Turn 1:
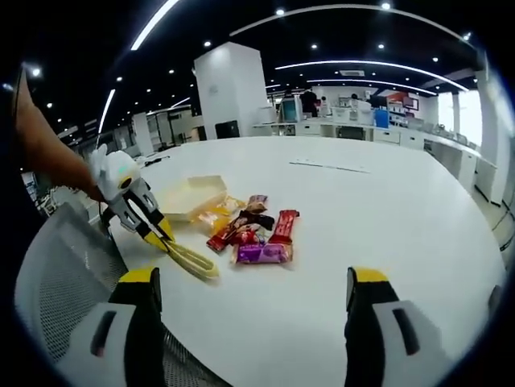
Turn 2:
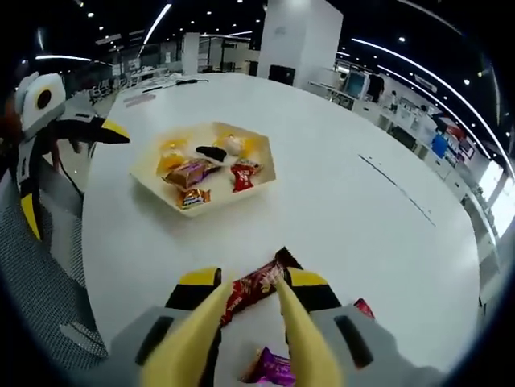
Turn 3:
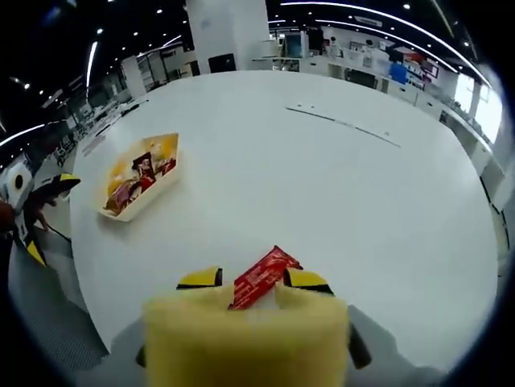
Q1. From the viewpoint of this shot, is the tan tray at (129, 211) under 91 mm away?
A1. No

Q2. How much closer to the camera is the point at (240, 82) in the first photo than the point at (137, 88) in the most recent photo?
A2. 1130 mm

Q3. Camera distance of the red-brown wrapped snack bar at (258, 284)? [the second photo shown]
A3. Around 134 mm

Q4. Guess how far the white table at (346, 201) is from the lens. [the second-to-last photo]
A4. Around 243 mm

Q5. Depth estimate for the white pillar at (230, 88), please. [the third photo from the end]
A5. Around 2670 mm

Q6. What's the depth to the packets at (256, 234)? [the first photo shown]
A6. Around 265 mm

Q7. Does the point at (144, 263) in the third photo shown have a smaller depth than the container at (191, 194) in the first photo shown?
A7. Yes

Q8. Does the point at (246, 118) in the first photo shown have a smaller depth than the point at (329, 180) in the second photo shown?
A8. No

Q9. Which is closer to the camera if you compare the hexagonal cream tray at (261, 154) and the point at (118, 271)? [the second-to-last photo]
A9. The point at (118, 271)

